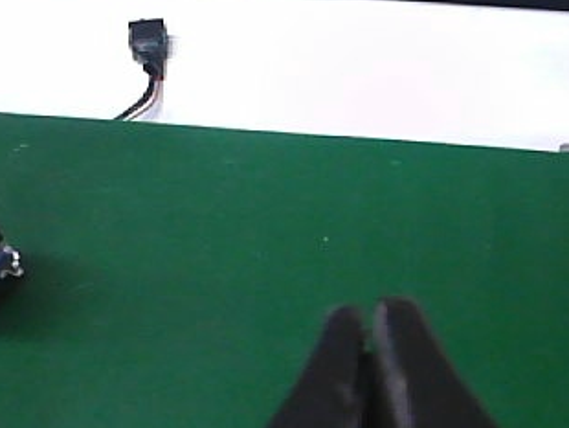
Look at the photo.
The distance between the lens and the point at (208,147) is 39.1 cm.
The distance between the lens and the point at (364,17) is 53.7 cm.
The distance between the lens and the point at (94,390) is 33.1 cm.
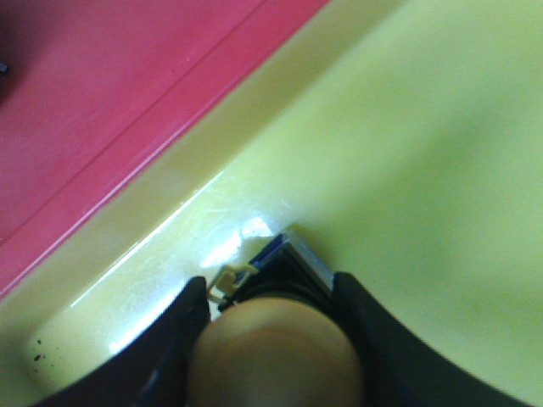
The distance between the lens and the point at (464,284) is 15.7 cm.
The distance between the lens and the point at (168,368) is 7.2 cm.
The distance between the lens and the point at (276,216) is 16.3 cm.
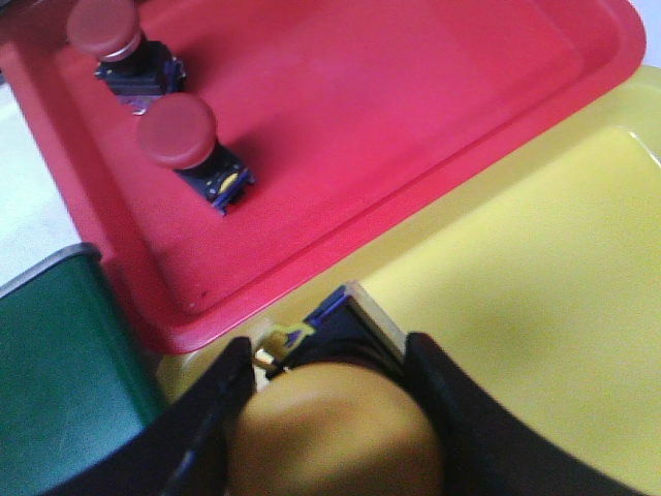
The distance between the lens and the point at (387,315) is 27.6 cm.
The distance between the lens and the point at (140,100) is 31.1 cm.
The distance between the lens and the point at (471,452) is 7.0 cm.
